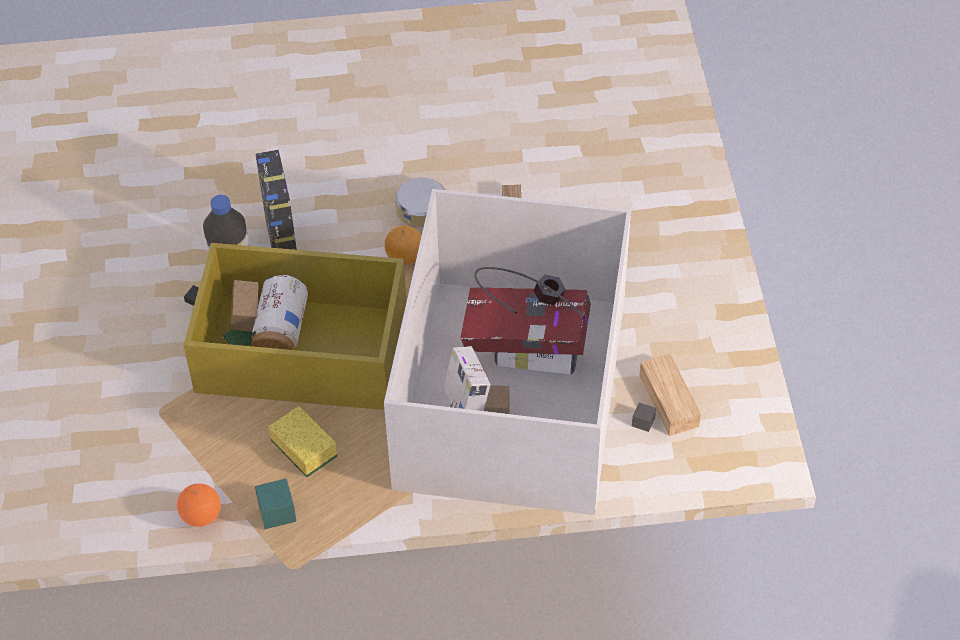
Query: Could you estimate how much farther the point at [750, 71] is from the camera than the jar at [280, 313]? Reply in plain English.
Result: Along the optical axis, the point at [750, 71] is offset behind the jar at [280, 313] by 5 ft.
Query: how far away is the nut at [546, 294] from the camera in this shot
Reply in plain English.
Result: The camera sees the nut at [546, 294] at a depth of 9 ft.
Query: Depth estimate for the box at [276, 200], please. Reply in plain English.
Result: Measured from the camera, the box at [276, 200] is 10 ft away.
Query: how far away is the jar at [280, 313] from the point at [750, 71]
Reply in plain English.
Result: The vector from the point at [750, 71] to the jar at [280, 313] has a length of 6 ft.
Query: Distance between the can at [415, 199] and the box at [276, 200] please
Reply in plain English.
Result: A straight line from the can at [415, 199] to the box at [276, 200] would be 1 ft long.
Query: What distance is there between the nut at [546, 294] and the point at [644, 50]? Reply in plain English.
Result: The straight-line distance between the nut at [546, 294] and the point at [644, 50] is 2 ft.
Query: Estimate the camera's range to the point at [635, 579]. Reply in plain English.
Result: Looking through the camera, the point at [635, 579] is about 12 ft away.
